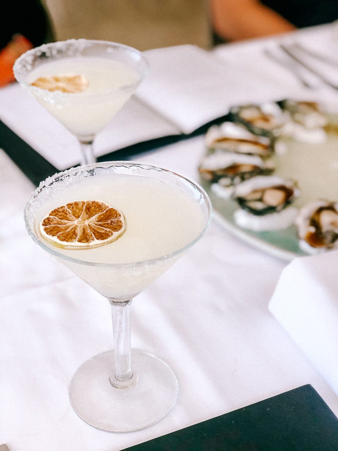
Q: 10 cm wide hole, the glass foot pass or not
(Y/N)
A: Y
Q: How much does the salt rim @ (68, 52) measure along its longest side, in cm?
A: At full length, the salt rim @ (68, 52) measures close to 11.3 cm.
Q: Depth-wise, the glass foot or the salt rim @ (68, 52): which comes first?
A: In this photo, of the glass foot and the salt rim @ (68, 52), the one closer to the camera is the glass foot.
